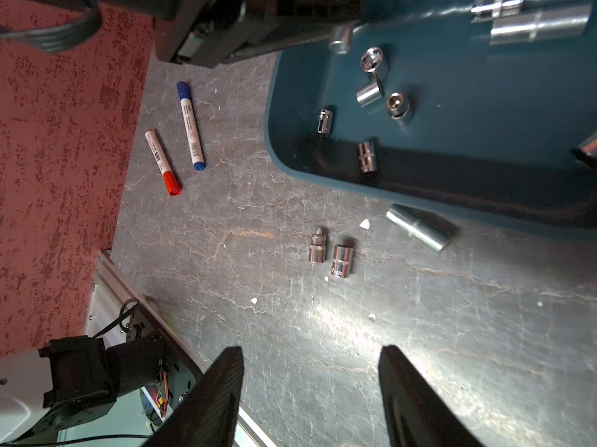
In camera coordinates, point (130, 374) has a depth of 344 mm.
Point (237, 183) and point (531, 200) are 289 mm apart.
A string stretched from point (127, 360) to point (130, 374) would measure 18 mm.
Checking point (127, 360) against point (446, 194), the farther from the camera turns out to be point (127, 360).
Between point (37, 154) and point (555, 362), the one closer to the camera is point (555, 362).
